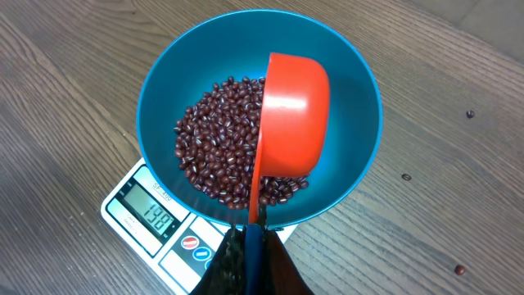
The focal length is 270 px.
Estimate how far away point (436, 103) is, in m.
0.300
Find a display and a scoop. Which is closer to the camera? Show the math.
Display: at (144, 204), depth ≈ 24.7 cm
Scoop: at (295, 106), depth ≈ 12.2 cm
Comparison: 12.2 < 24.7
Answer: scoop
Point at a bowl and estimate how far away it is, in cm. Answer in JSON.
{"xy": [223, 49], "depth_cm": 23.4}
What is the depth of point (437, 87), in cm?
30.8
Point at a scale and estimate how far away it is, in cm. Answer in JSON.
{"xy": [173, 238], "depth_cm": 23.5}
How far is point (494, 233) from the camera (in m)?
0.250
